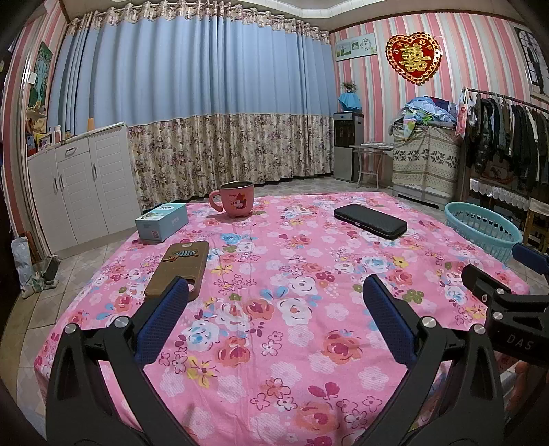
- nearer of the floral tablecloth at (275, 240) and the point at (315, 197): The floral tablecloth at (275, 240)
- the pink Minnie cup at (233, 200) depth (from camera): 18 in
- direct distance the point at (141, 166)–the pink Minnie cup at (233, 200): 78 in
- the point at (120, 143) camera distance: 48 in
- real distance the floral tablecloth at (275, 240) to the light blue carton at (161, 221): 9 in
